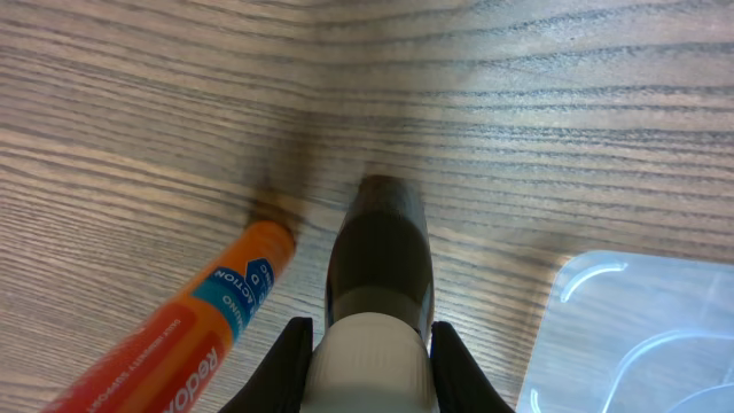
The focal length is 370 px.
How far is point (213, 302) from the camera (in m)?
0.122
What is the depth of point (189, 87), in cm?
16.8
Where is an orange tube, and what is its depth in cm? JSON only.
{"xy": [151, 376], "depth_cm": 9.3}
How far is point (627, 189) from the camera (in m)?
0.159
